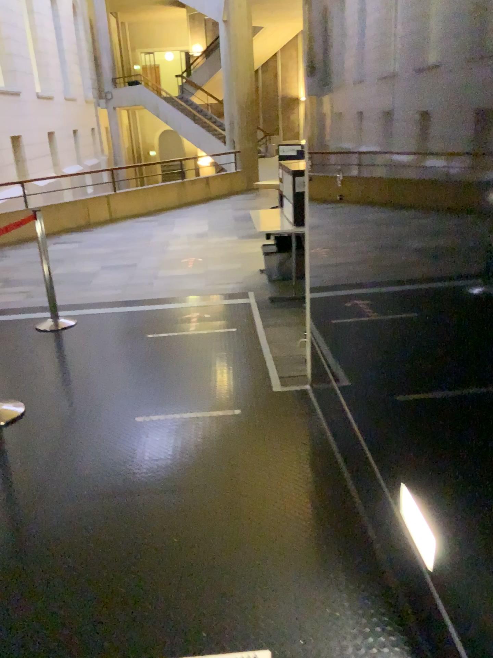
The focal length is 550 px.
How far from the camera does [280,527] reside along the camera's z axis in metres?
2.10

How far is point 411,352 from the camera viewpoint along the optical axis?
148 cm

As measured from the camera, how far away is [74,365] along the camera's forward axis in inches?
153

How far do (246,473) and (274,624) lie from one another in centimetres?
85

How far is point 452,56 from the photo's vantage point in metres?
1.07

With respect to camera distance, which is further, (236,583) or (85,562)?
(85,562)

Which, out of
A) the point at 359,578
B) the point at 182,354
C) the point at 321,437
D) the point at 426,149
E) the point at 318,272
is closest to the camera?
the point at 426,149

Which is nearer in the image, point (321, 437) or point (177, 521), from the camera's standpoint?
point (177, 521)

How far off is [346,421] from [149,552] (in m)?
0.98

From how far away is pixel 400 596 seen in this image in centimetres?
171

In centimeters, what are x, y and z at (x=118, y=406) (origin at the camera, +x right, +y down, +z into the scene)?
(-75, 49, 320)

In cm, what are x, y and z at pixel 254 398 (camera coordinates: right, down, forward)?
(5, 45, 324)

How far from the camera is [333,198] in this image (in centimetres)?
221

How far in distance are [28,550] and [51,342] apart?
2.57m

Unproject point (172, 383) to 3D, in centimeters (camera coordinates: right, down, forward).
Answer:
(-47, 39, 350)

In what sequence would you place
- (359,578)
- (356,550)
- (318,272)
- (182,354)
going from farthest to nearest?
(182,354) > (318,272) > (356,550) > (359,578)

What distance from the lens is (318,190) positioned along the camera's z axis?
2.39 metres

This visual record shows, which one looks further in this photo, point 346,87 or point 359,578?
point 346,87

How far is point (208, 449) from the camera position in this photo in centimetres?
269

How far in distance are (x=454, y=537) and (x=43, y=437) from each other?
7.34 ft

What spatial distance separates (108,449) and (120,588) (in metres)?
0.95

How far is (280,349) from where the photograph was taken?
410cm

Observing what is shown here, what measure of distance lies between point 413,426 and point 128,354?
2.85 metres
